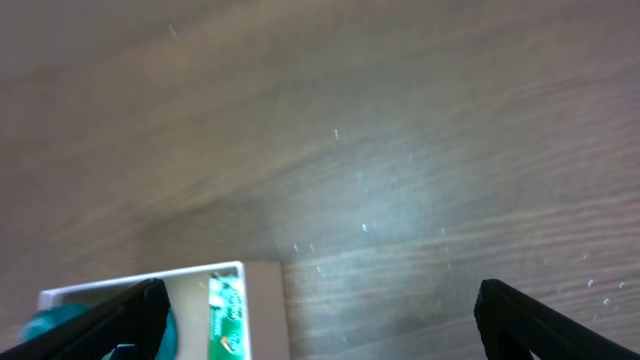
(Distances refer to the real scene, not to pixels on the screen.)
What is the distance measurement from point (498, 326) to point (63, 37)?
0.67 metres

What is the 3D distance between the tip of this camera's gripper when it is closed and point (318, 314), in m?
0.26

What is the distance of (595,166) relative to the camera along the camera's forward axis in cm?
30.7

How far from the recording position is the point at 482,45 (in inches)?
14.17

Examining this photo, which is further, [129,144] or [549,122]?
[129,144]

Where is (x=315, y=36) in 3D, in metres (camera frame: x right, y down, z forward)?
(-0.002, -0.180, 0.410)

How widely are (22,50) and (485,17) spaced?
68.4cm

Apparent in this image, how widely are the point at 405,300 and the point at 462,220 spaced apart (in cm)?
9.7

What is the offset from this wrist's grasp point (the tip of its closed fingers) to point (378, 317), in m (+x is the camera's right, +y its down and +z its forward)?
(0.060, 0.101, 0.221)

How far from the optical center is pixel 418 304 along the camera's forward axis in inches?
12.24

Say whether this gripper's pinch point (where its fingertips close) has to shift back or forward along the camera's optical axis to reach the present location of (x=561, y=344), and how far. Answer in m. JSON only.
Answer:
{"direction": "back", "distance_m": 0.033}

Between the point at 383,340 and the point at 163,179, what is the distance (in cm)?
31.4

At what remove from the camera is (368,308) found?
31.9 cm

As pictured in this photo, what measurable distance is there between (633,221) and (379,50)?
30.0cm

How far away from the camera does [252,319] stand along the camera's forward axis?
0.818 feet

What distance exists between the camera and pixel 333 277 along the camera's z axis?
33.3cm

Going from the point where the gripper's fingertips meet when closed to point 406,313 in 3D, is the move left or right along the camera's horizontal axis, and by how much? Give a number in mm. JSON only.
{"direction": "right", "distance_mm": 86}

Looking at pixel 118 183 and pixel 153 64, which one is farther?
pixel 153 64

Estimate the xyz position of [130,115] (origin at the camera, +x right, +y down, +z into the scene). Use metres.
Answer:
(-0.256, -0.087, 0.442)

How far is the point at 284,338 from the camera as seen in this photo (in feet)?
1.03

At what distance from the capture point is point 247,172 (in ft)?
1.26

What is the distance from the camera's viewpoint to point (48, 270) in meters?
0.41

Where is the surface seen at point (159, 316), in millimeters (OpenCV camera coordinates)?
(-45, 40, 93)

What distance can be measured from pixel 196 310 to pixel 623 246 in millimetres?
419

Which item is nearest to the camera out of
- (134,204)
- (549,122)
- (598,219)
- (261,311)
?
(261,311)

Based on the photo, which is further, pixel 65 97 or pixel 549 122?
pixel 65 97

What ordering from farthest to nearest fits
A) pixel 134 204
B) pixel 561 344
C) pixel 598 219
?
pixel 134 204 > pixel 598 219 > pixel 561 344
